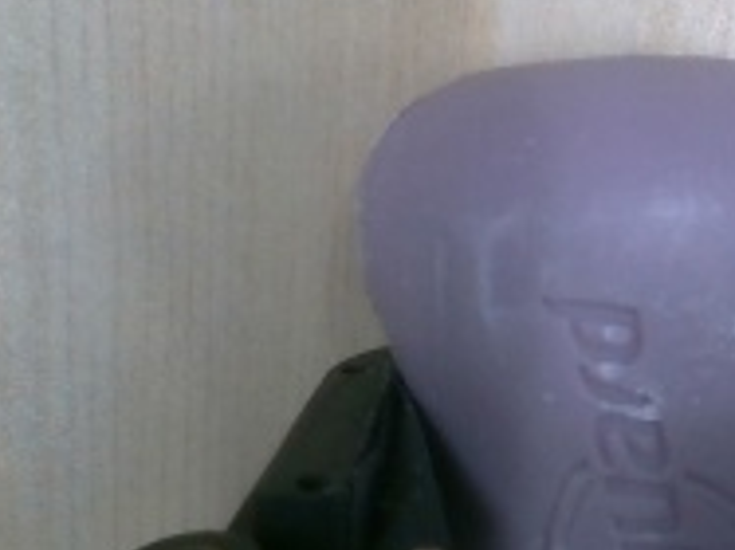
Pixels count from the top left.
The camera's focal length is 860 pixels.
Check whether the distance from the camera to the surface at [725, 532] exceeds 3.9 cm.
yes

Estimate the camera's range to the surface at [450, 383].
about 7.6 cm

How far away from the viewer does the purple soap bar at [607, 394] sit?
about 7.0 cm

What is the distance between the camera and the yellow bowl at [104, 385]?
not in frame

